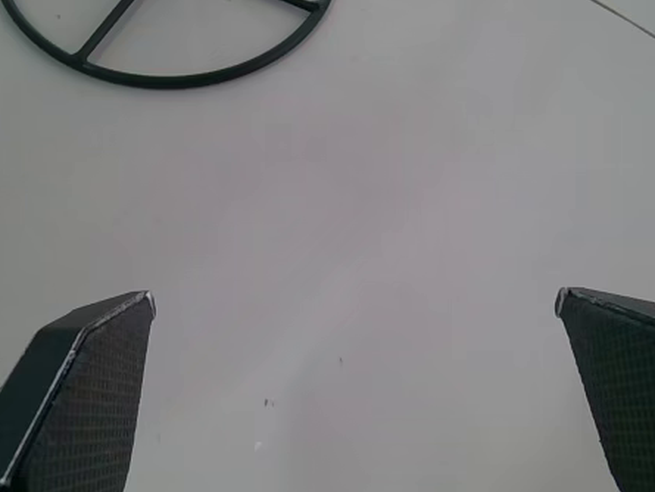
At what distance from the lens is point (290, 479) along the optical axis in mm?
178

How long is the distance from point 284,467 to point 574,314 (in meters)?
0.111

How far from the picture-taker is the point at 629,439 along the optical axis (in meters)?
0.085

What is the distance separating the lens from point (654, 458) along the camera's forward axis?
79 millimetres

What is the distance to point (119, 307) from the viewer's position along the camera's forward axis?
8.5cm

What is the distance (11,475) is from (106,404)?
0.076 ft

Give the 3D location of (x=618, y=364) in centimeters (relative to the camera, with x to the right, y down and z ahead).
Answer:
(4.2, 1.7, 8.8)

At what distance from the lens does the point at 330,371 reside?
19.3 cm

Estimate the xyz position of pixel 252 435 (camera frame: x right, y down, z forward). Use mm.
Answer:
(-24, 60, 181)

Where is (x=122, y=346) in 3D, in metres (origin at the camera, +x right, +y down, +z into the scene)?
(-0.030, 0.015, 0.083)

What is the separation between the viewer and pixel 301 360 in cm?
19.3

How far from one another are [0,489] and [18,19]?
22.6cm

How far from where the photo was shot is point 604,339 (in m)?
0.092

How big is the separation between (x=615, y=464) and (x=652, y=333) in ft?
0.071

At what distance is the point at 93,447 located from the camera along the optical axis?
70 mm

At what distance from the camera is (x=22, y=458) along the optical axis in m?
0.055
